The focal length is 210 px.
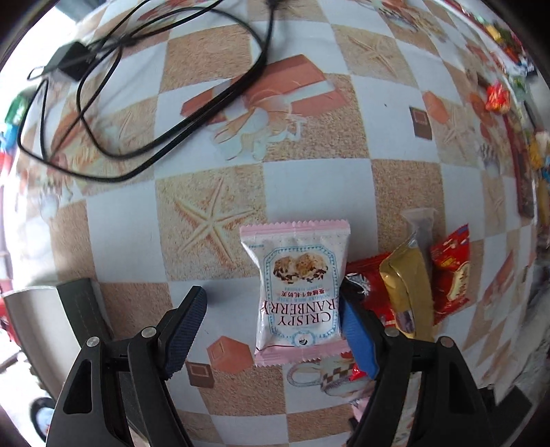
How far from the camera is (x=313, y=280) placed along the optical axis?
0.099 meters

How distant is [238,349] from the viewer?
0.122 meters

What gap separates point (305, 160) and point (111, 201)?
0.418 ft

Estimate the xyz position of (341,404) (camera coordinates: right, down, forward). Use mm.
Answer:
(60, 145, 129)

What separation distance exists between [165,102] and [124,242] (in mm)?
96

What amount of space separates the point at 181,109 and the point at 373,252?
0.489ft

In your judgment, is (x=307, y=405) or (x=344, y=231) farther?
(x=307, y=405)

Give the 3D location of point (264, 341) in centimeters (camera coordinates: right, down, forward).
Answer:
(-0.3, 5.8, 10.4)

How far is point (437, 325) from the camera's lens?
0.125m

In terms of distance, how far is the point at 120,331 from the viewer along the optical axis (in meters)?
0.120

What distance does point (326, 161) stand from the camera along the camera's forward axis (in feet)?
0.371

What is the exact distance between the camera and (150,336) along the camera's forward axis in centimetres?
6.7

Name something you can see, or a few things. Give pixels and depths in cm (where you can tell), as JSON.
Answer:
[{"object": "gold packet", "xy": [408, 286], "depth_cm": 8.7}, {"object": "black cable", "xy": [136, 113]}, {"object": "adapter", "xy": [69, 60]}]

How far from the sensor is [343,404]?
12.9 cm

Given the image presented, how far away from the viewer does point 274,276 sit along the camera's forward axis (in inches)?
3.92

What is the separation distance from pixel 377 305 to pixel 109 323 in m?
0.191

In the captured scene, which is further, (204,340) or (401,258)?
(204,340)
